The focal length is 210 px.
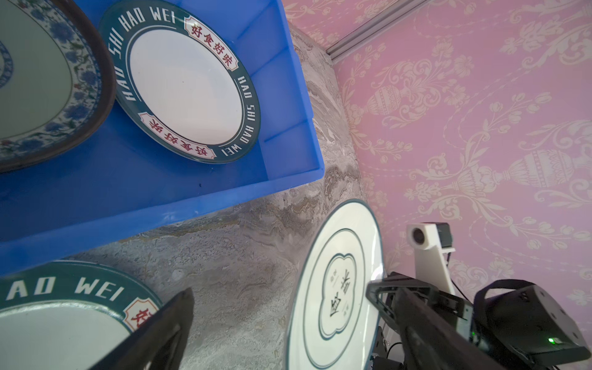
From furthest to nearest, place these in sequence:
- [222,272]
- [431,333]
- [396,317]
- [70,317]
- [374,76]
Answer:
[374,76] > [222,272] > [70,317] > [396,317] > [431,333]

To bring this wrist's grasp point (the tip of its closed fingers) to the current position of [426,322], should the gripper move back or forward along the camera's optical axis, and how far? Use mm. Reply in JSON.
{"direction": "back", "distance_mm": 22}

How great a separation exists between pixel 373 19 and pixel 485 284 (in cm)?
76.3

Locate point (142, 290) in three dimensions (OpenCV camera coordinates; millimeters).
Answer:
(-124, 84, 170)

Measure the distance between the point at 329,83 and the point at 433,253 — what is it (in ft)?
1.652

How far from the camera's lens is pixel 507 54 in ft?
1.590

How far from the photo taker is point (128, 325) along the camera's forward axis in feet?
0.544

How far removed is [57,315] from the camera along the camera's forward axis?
0.462 feet

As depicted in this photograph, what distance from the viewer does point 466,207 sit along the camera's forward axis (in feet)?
1.854

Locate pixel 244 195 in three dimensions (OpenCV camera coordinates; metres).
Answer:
(-0.040, 0.011, 0.169)

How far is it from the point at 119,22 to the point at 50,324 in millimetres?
233

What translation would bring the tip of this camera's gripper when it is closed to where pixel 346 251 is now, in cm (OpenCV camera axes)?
(5.5, 1.7, 12.1)

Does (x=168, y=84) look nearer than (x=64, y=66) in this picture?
No

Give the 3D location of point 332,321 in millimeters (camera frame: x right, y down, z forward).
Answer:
(36, 122, 194)

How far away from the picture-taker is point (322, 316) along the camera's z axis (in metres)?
0.180

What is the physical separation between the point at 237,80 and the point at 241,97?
0.024 metres

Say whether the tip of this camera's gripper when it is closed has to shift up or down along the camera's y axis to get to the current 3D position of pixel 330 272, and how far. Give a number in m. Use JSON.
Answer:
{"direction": "down", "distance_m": 0.028}

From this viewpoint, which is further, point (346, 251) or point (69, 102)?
point (346, 251)

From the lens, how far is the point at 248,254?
0.273 meters

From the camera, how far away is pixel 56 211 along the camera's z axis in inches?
5.92

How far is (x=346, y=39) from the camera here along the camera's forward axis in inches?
25.97

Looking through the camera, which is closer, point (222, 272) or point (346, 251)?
point (346, 251)

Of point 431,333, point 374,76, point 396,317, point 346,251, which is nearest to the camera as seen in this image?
point 431,333

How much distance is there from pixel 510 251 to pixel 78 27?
2.796 feet

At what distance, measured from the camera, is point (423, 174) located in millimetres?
615

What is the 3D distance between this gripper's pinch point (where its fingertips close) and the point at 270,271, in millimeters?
215

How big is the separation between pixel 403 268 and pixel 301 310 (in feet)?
2.169
